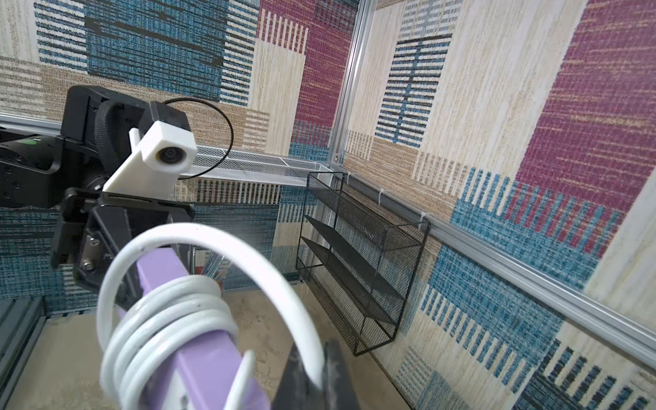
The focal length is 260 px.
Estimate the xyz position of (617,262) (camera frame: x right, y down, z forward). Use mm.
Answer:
(373, 70, 362)

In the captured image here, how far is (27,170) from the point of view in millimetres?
242

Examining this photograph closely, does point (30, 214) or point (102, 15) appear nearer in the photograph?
point (102, 15)

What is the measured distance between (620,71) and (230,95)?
69.5cm

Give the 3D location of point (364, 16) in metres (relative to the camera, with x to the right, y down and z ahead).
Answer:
(0.098, -0.487, 0.751)

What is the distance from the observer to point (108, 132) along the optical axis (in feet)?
0.798

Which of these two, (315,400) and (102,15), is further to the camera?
(102,15)

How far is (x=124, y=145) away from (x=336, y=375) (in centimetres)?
29.5

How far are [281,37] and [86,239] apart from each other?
642 mm

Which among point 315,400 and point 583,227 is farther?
point 583,227

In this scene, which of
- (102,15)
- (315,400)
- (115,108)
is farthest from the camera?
(102,15)

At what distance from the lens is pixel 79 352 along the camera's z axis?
1.684 feet

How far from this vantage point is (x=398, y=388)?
25.50 inches

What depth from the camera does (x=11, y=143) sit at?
9.33 inches

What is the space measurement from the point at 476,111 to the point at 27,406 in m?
0.917

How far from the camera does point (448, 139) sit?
0.554 meters

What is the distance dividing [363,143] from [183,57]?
491mm

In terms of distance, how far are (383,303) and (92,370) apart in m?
0.638

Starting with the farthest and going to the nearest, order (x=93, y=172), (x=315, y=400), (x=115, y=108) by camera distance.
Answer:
(x=93, y=172) > (x=115, y=108) > (x=315, y=400)

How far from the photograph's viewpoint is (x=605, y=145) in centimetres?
36.8

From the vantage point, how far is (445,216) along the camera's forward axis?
56.4cm

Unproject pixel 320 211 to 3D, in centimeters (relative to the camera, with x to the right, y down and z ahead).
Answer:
(-2.8, 2.2, 91.9)

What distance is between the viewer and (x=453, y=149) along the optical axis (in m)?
0.544
